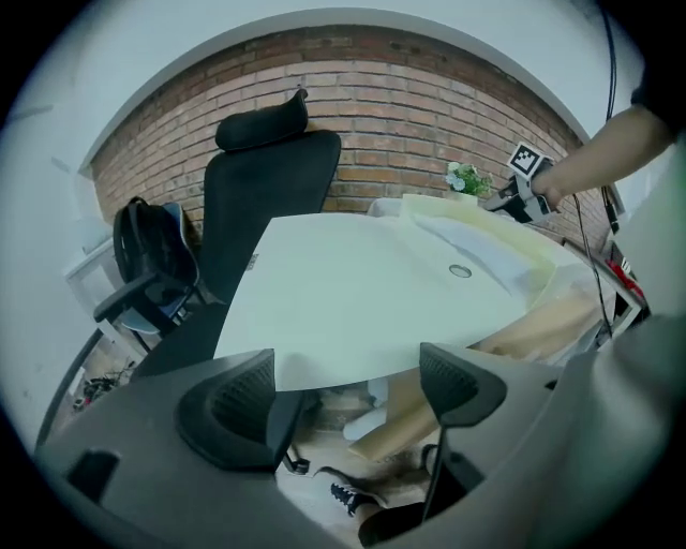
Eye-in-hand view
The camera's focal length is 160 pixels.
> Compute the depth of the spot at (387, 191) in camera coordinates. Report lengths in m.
About 0.58 meters
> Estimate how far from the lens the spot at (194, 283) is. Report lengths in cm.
About 65 centimeters
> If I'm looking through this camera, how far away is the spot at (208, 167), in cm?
About 43 centimeters
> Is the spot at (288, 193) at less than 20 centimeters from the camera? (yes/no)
No
